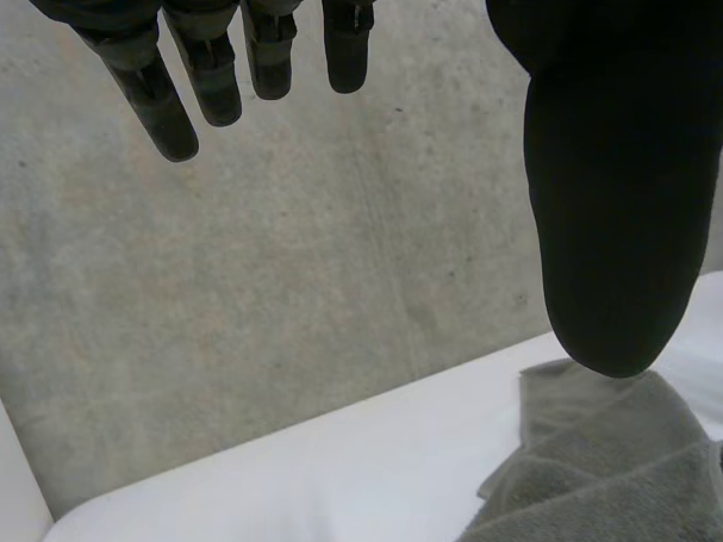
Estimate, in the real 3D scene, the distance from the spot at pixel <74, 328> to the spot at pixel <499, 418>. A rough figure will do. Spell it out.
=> fifty-nine centimetres
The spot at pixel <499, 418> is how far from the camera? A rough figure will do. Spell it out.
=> sixty-one centimetres
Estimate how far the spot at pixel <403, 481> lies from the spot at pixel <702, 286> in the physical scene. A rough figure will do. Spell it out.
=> sixty-eight centimetres
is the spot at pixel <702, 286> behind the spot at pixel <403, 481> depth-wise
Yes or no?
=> yes
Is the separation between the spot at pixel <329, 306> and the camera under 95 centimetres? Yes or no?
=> yes
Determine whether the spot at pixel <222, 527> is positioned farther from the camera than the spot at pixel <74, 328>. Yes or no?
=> no
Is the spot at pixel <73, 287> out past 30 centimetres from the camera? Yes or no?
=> yes
